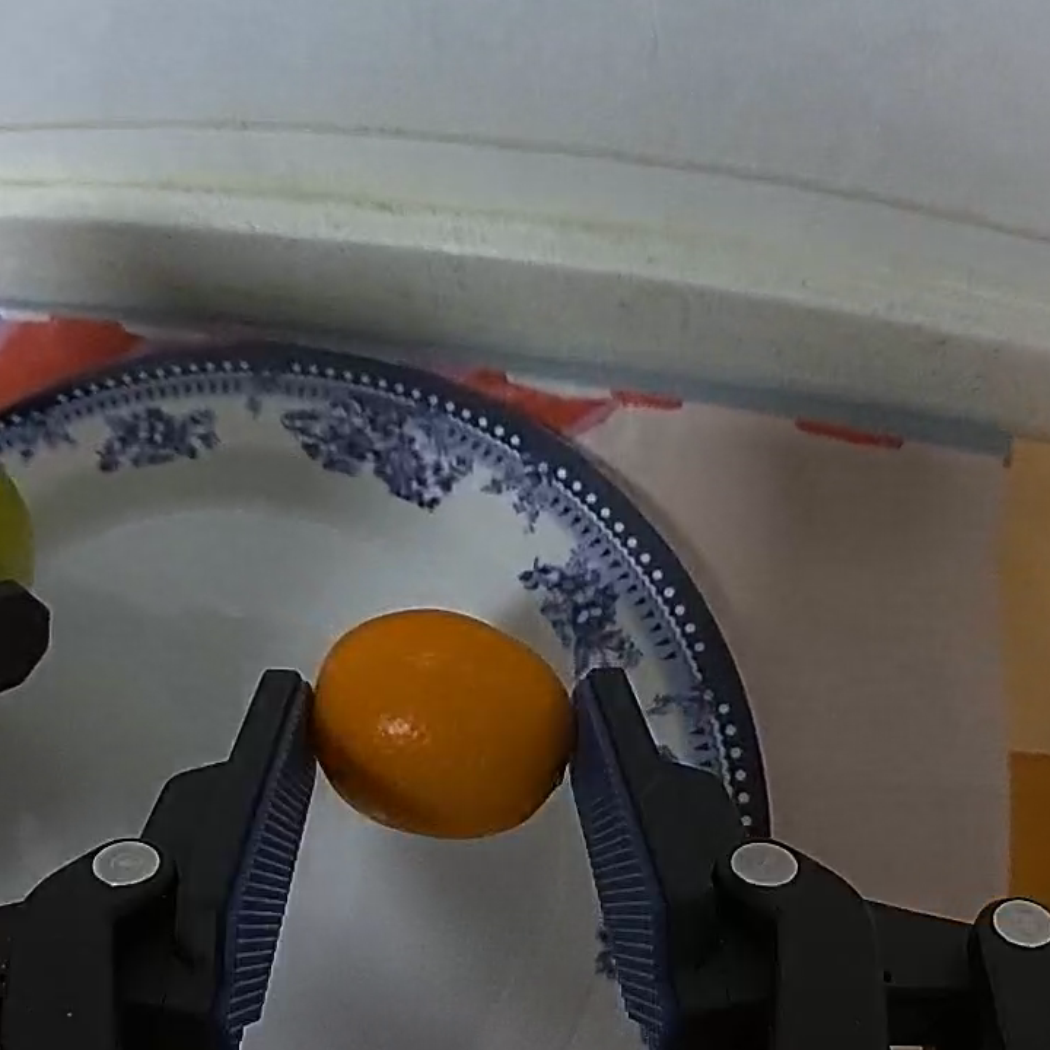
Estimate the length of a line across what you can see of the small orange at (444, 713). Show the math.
Physical size ≈ 3.0 cm
Edge pixels: (418, 833), (466, 615)
Apparent size = √((466 - 418)² + (833 - 615)²) = 223 px
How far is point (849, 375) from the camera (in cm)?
18.6
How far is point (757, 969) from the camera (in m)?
0.063
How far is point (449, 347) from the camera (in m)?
0.214
